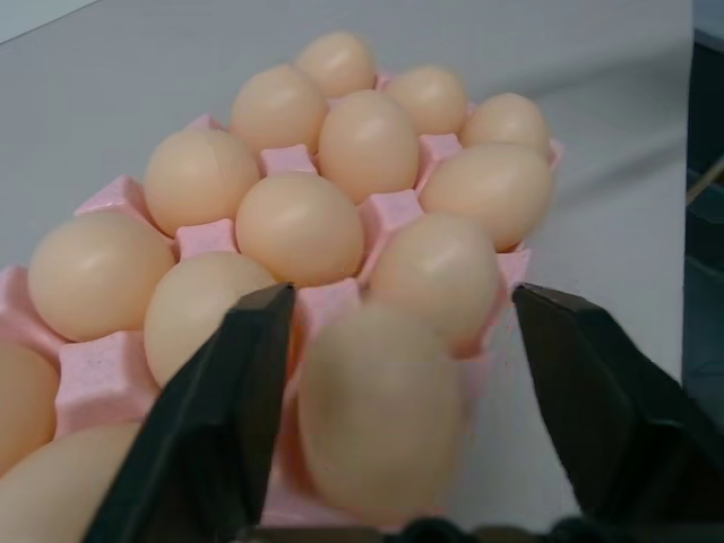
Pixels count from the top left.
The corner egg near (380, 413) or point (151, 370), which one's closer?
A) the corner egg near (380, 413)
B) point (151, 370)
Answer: A
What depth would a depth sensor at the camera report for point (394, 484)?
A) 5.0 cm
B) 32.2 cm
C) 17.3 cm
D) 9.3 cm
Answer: D
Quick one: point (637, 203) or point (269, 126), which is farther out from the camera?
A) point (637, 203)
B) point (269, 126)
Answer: A
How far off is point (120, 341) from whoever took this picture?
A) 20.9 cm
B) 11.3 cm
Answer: B
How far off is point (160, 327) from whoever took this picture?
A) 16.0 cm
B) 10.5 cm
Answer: B
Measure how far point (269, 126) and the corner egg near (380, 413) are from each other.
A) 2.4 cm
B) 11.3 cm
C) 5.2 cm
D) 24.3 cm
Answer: B
